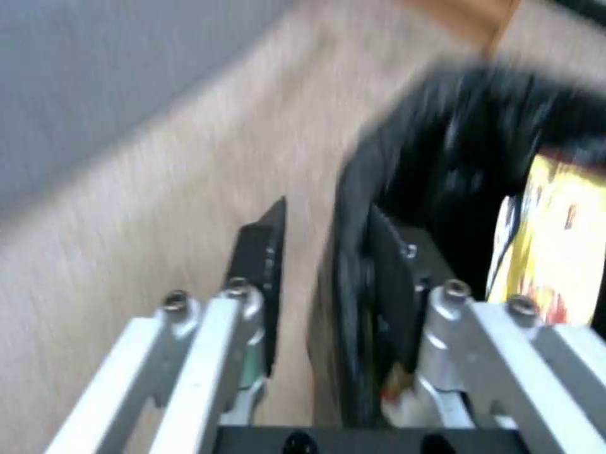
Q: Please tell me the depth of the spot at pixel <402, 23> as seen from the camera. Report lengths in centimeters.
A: approx. 72.7 centimeters
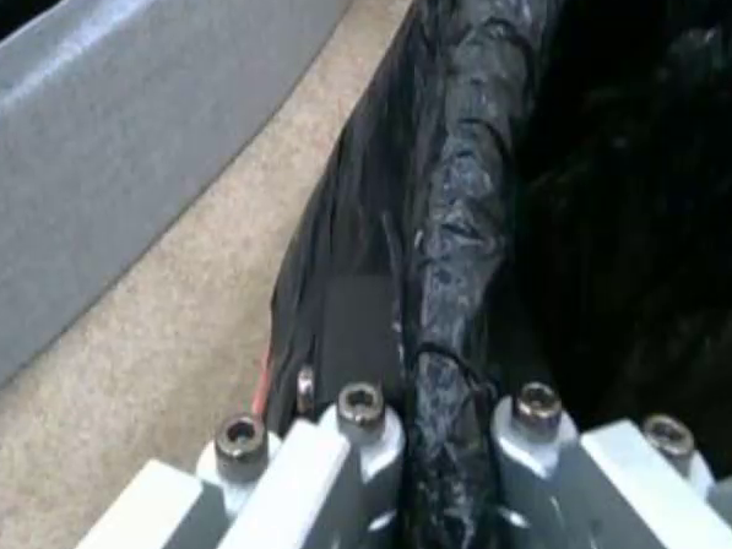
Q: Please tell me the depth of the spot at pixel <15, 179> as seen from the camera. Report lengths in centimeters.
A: approx. 42.4 centimeters
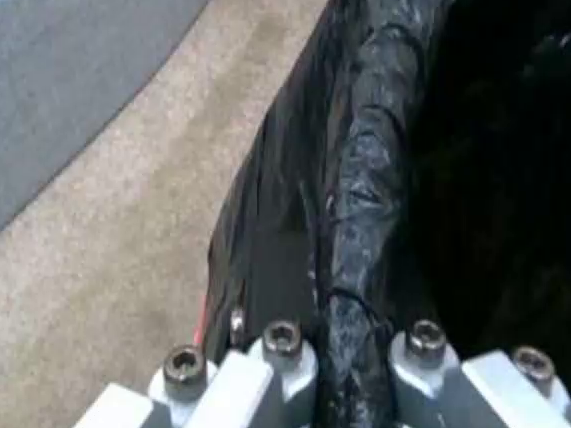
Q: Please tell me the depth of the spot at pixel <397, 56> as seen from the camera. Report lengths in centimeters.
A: approx. 12.3 centimeters
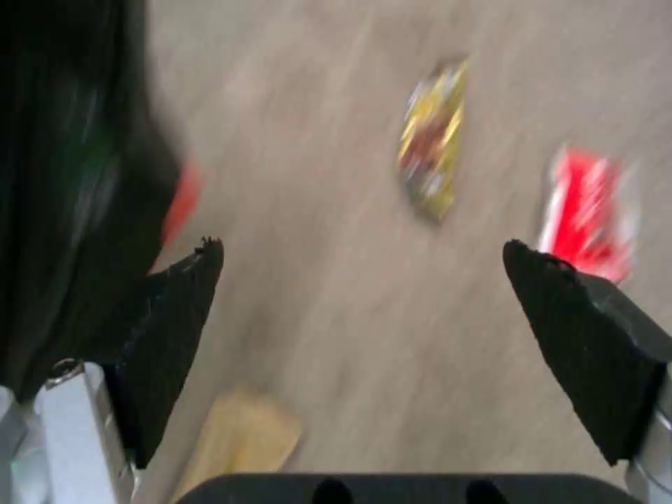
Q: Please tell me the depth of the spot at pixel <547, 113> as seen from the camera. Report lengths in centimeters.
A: approx. 50.1 centimeters
